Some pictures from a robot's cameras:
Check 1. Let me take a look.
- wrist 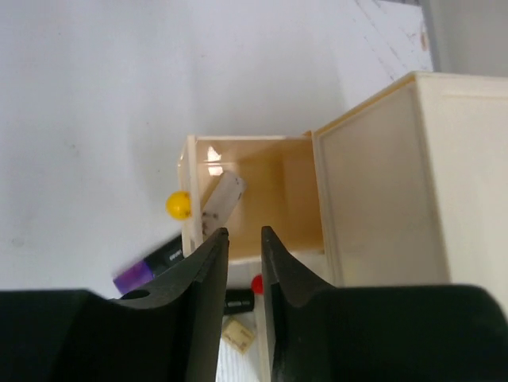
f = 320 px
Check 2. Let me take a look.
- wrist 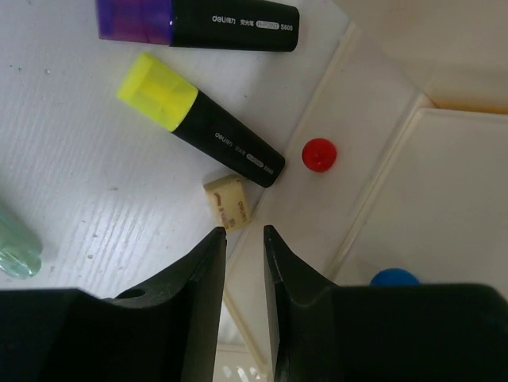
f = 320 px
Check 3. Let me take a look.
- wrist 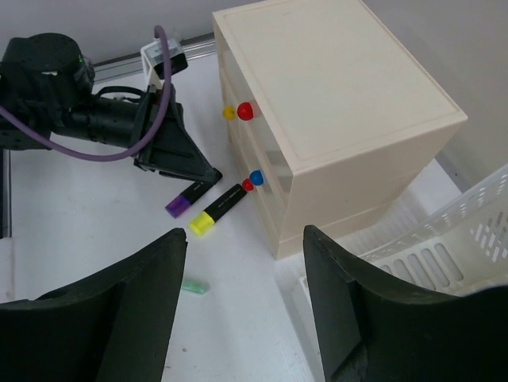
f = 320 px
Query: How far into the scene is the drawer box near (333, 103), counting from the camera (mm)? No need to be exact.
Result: 282 mm
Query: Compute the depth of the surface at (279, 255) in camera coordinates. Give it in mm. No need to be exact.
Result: 441 mm
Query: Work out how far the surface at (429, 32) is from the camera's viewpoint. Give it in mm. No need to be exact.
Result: 505 mm
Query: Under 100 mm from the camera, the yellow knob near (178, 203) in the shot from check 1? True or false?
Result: False
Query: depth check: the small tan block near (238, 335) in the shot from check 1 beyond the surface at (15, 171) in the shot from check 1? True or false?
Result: True
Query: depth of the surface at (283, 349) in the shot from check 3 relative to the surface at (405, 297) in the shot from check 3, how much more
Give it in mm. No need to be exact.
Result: 338 mm
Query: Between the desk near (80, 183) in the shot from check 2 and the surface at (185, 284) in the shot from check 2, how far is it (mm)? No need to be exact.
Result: 116 mm
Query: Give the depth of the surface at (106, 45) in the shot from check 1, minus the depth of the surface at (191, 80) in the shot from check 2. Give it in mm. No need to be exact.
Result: 140 mm
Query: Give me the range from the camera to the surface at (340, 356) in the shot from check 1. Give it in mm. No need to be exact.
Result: 35 mm
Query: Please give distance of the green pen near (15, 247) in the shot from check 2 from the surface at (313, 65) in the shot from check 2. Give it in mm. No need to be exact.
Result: 195 mm
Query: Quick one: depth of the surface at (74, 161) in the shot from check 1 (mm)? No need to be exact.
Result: 291 mm
